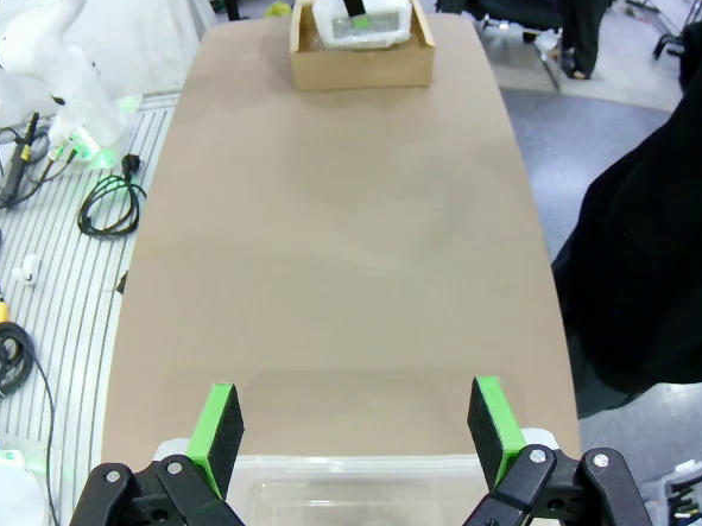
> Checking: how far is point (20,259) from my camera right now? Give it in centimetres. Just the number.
74.1
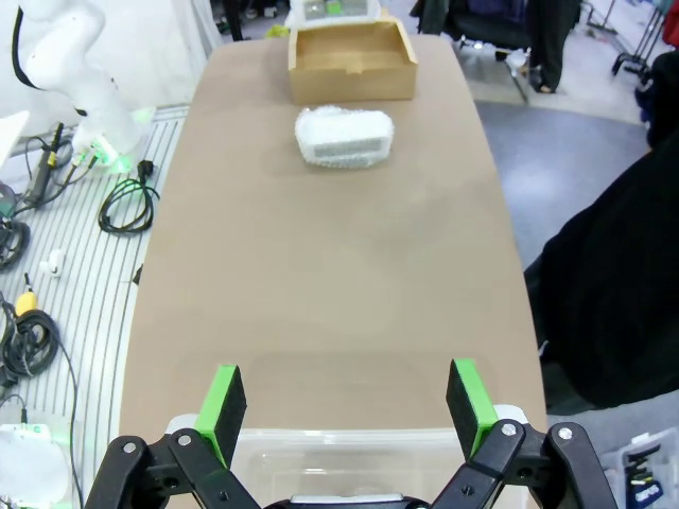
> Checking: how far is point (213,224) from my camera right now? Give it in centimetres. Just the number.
60.5
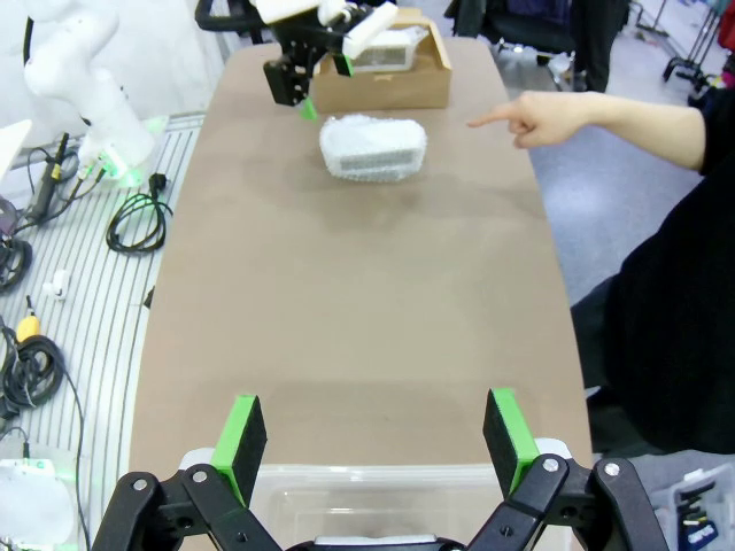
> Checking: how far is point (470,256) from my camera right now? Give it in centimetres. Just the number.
58.0
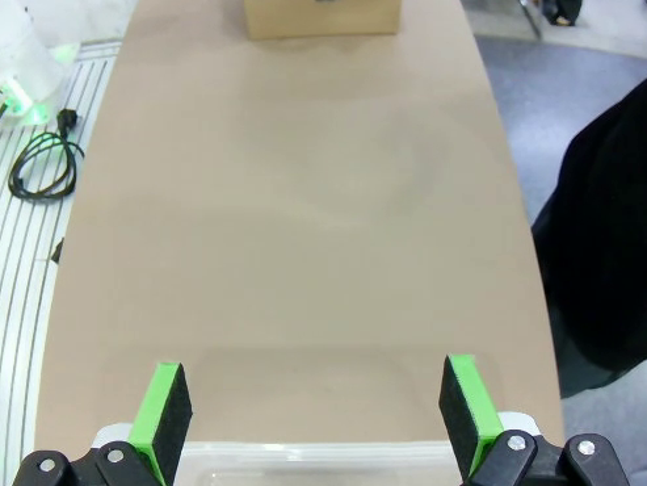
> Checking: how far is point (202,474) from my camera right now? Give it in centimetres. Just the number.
44.0
